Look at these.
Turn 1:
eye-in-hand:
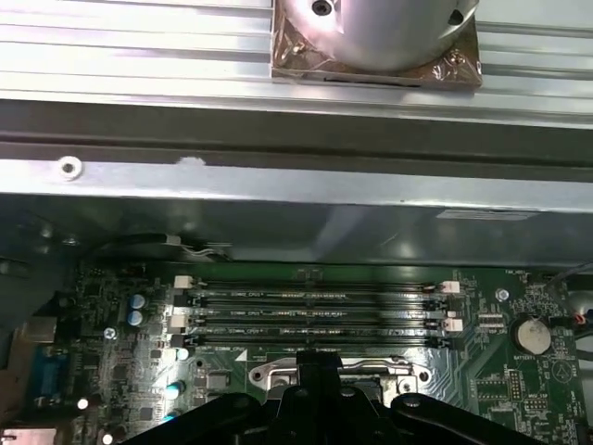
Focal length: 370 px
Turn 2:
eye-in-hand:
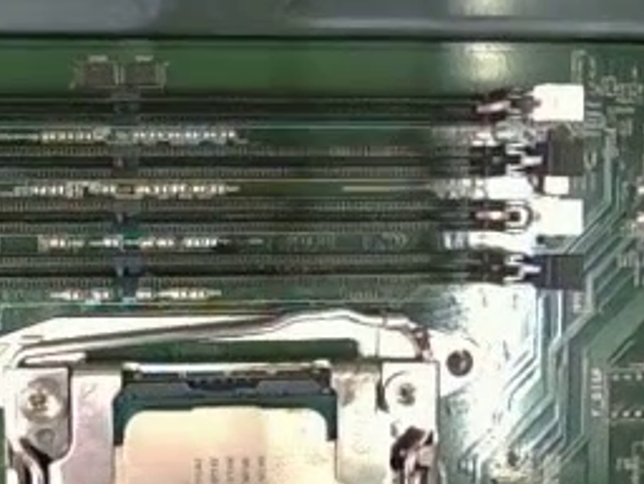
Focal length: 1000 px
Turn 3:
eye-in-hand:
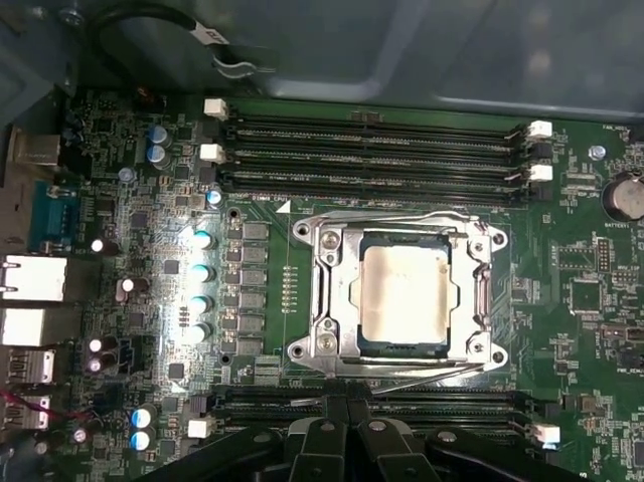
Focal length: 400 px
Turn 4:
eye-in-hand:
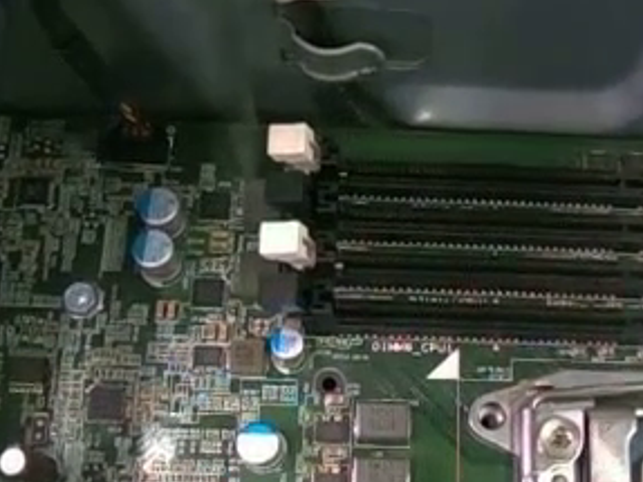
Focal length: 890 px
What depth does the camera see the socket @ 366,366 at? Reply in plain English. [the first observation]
The distance from the camera to the socket @ 366,366 is 0.207 m.
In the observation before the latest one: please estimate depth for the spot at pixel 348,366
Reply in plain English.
The distance from the camera to the spot at pixel 348,366 is 0.183 m.
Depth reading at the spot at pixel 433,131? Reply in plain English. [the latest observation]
The distance between the lens and the spot at pixel 433,131 is 0.199 m.
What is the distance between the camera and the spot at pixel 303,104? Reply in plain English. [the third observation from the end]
Judging by eye, the spot at pixel 303,104 is 0.195 m from the camera.
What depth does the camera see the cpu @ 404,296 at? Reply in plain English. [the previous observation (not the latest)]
The camera depth at the cpu @ 404,296 is 0.181 m.
